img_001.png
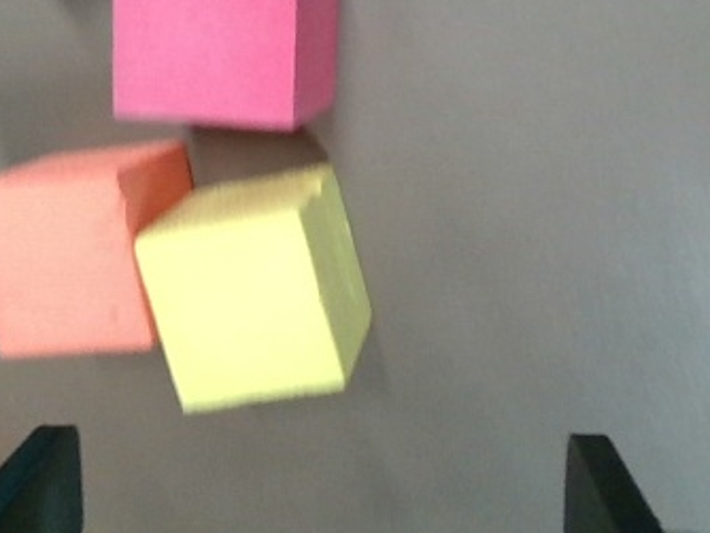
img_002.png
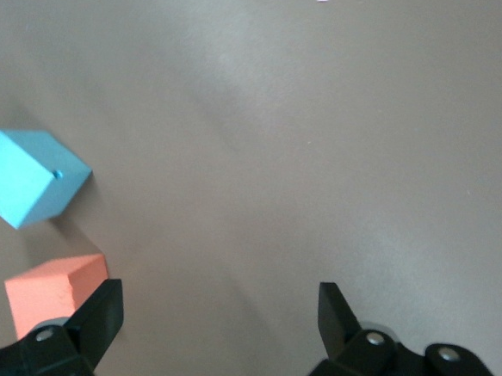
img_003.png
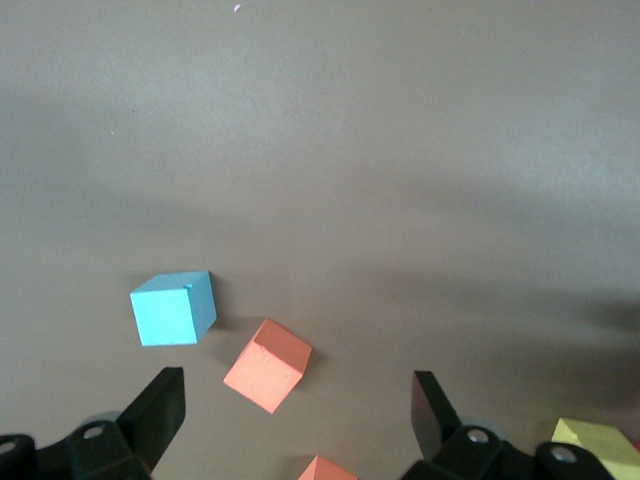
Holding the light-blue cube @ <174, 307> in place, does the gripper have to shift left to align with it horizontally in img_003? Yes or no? yes
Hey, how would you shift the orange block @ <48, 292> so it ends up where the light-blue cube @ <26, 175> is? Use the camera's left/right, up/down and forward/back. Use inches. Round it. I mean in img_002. 1 inch to the left; 4 inches up; 0 inches back
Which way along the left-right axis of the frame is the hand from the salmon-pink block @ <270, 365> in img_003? right
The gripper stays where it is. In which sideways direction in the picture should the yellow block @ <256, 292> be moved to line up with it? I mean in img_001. right
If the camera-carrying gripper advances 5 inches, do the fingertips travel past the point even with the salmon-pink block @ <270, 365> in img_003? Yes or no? no
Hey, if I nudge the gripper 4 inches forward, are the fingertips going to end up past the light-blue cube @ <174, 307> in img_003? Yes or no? no
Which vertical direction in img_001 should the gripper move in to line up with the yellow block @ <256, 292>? up
